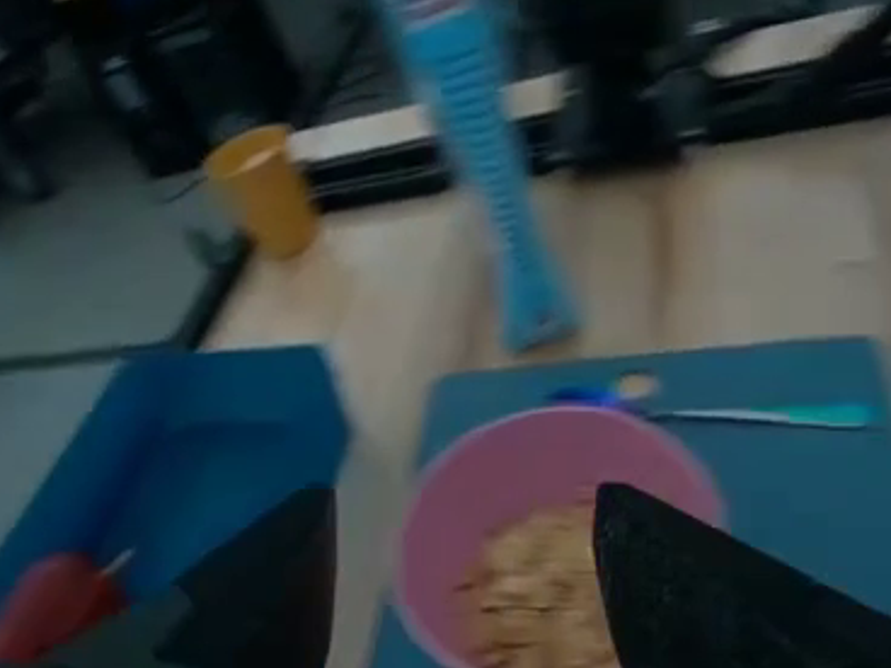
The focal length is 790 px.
Relative to the end effector, the bowl seen at [533, 458] falls on the right.
In camera coordinates, the bowl seen at [533, 458] has a depth of 16.5 inches.
